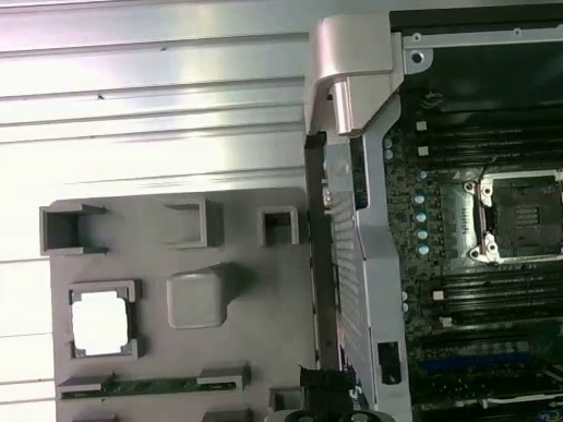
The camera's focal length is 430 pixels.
depth of point x=370, y=147
Give it in mm. A rough figure will do.
221 millimeters.
depth of the case wall near x=349, y=241
Give it in mm. A rough figure will do.
241 millimeters.
depth of the cpu near x=100, y=320
Give it in mm. A rough figure will do.
348 millimeters.
depth of point x=480, y=260
Give it in mm. A rough figure will do.
350 millimeters.
